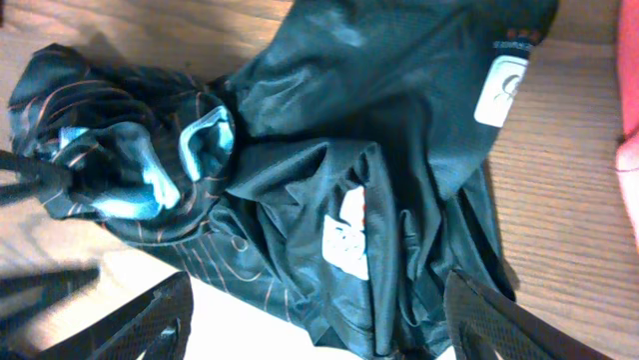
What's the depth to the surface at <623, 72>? 177mm
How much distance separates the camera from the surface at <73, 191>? 233mm
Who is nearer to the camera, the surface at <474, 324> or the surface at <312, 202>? the surface at <474, 324>
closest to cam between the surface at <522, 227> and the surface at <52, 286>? the surface at <52, 286>
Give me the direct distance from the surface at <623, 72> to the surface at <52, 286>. 325mm
